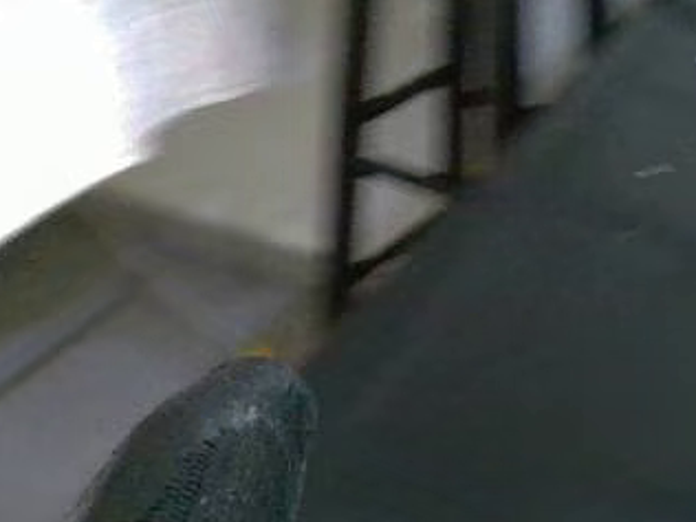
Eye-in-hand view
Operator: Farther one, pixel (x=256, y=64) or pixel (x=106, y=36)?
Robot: pixel (x=256, y=64)
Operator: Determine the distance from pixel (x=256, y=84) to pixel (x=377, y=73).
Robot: 11.2 centimeters
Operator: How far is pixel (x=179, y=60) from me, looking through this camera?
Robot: 77.7 centimeters
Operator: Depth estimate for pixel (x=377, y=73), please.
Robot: 86.2 centimeters
